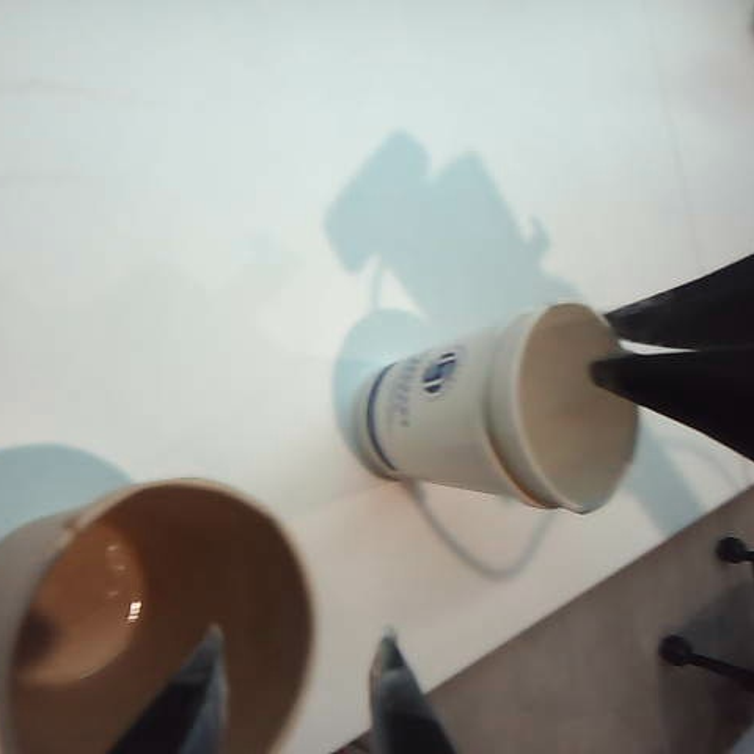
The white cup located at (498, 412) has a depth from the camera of 9.5 in.
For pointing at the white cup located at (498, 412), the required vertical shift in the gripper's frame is down.
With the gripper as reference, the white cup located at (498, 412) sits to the right.
